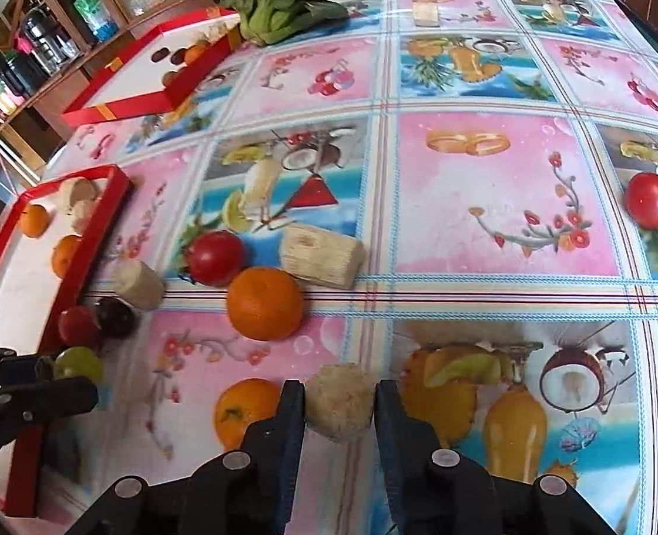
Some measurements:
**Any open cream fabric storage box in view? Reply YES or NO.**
NO

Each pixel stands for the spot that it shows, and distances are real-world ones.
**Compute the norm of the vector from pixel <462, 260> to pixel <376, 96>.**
~0.157 meters

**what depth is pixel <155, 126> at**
~0.341 meters

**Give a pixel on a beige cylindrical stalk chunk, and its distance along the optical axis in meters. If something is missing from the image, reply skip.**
<339, 403>, 0.108 meters

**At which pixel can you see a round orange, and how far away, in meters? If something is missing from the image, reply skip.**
<242, 411>, 0.130 meters

